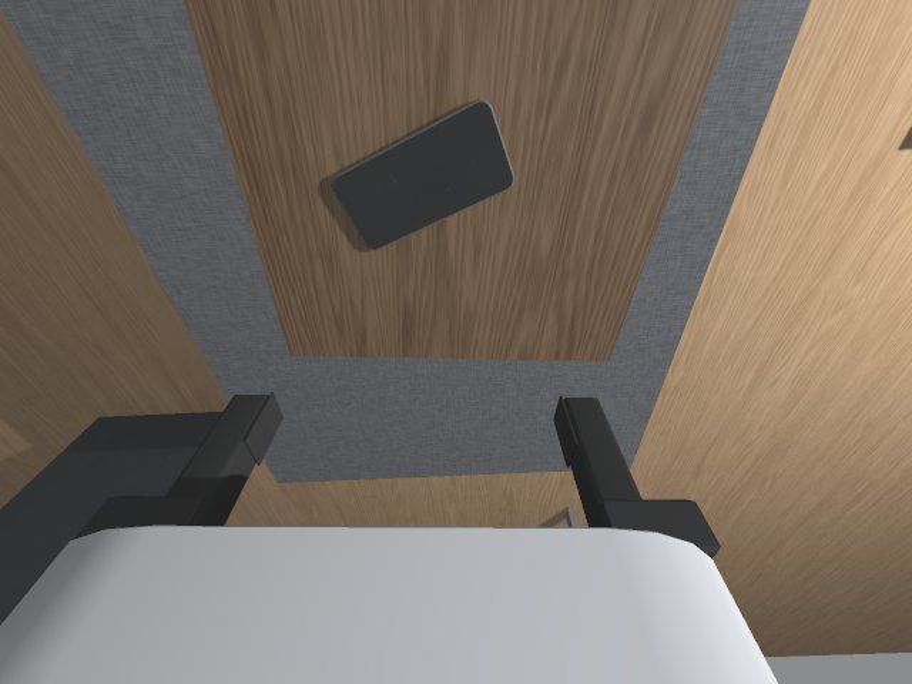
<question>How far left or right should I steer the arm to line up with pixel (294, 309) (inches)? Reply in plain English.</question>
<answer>Looks like 6.9 inches left.</answer>
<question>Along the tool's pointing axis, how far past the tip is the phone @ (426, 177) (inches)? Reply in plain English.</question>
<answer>Something like 10.8 inches.</answer>
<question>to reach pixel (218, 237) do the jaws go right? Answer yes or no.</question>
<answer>No.</answer>
